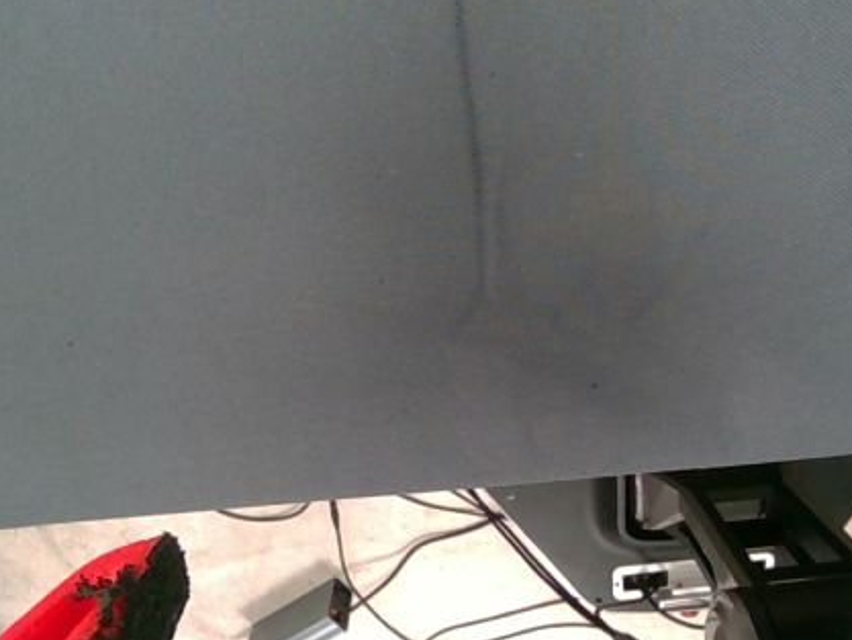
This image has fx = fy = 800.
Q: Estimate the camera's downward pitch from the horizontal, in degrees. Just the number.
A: 64
